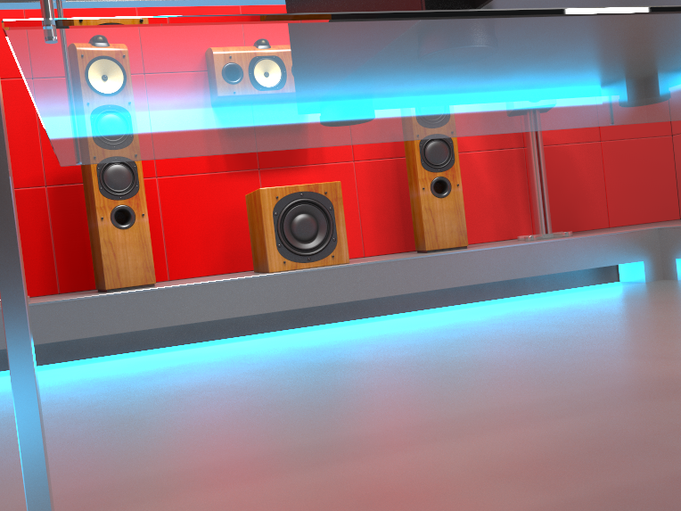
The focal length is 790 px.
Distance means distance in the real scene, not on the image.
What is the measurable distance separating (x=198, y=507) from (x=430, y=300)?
8.26ft

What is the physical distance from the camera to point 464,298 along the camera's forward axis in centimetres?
362

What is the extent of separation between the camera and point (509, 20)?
0.45 metres

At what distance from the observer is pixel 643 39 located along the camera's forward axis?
1.77 ft

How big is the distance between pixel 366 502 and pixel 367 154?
3.16 meters

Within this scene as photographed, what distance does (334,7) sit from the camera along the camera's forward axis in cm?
65

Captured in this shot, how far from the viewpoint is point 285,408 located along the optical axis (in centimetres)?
176

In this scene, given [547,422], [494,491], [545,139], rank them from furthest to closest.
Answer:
1. [545,139]
2. [547,422]
3. [494,491]

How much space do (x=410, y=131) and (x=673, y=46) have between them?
365 mm

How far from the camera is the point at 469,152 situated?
4291 millimetres

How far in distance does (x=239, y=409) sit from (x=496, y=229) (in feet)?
9.15

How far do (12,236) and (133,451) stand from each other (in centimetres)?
79

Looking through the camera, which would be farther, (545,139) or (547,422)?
(545,139)

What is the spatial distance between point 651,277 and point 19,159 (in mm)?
2973

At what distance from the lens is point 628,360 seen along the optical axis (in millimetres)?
1857

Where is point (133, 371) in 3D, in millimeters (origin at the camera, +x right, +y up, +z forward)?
(-689, -386, 2638)

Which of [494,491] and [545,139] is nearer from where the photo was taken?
[494,491]

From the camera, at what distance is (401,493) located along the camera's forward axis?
1098 mm

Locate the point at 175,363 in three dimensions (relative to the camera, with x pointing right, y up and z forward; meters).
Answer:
(-0.57, -0.37, 2.72)

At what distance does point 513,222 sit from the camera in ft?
14.3

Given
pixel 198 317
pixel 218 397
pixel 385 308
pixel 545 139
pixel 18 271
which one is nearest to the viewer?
pixel 18 271

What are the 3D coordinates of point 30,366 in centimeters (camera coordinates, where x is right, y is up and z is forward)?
(-33, -12, 85)

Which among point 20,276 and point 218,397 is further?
point 218,397
